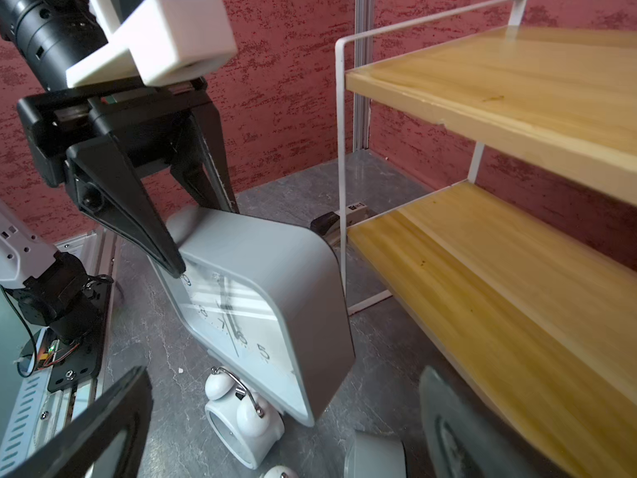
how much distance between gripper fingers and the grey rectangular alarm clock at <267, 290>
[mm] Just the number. 32
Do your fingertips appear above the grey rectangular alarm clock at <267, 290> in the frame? no
